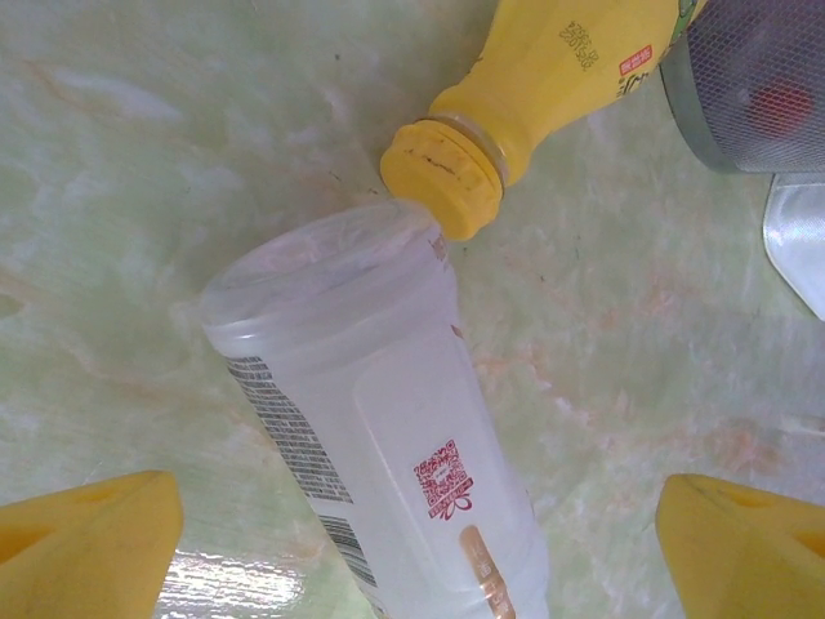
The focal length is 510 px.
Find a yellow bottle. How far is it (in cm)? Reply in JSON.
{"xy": [557, 61], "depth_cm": 16.8}
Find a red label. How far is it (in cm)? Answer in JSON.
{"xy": [445, 482], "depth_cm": 13.5}
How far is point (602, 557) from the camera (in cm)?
31.2
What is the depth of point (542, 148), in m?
0.239
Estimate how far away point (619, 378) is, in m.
0.301
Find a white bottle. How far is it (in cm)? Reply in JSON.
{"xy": [330, 321], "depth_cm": 11.0}
